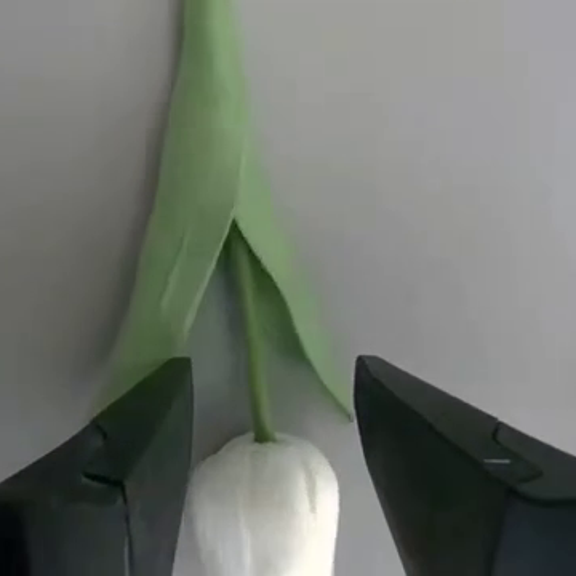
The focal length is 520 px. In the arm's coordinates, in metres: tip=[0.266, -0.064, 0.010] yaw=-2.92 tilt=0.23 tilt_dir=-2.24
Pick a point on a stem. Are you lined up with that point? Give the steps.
Stem: at (242, 256)
Where the gripper would land: (259, 357)
Gap right in the image ≈ -0.004 m
Gap up in the image ≈ 0.024 m
Image right, in the arm's axes = (cos(yaw), sin(yaw)) = (cos(-2.92), sin(-2.92)) = (-0.976, -0.220)
Image up, in the arm's axes = (-sin(yaw), cos(yaw)) = (0.220, -0.976)
Move = gap right × image right + gap up × image up = -0.004 × (-0.976, -0.220) + 0.024 × (0.220, -0.976) = (0.009, -0.023) m
Target = tip + move = (0.266, -0.064) + (0.009, -0.023) = (0.275, -0.087) m
Length of the move = √(0.009² + (-0.023)²) = 0.025 m
Lined up (within 0.02 m)? 0.025 ≥ 0.02, so no
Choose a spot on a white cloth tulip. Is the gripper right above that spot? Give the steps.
White cloth tulip: at (263, 493)
Where the gripper would land: (259, 357)
Gap right in the image ≈ -0.002 m
Gap up in the image ≈ -0.026 m
Image right, in the arm's axes = (cos(yaw), sin(yaw)) = (cos(-2.92), sin(-2.92)) = (-0.976, -0.220)
Image up, in the arm's axes = (-sin(yaw), cos(yaw)) = (0.220, -0.976)
Move = gap right × image right + gap up × image up = -0.002 × (-0.976, -0.220) + (-0.026) × (0.220, -0.976) = (-0.004, 0.026) m
Target = tip + move = (0.266, -0.064) + (-0.004, 0.026) = (0.262, -0.038) m
Length of the move = √((-0.004)² + 0.026²) = 0.026 m
Lined up (within 0.02 m)? 0.026 ≥ 0.02, so no
